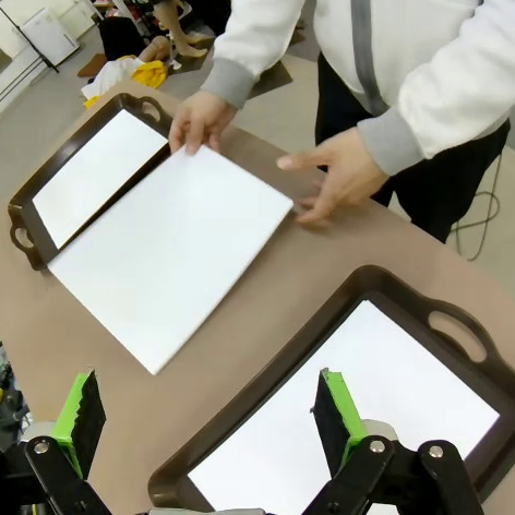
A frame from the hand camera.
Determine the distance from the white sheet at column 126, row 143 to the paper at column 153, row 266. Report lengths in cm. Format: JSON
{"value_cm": 34.3}
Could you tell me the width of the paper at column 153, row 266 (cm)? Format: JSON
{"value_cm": 30.8}
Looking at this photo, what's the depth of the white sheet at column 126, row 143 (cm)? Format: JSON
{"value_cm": 77.6}
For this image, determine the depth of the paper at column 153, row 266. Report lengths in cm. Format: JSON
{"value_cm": 56.6}
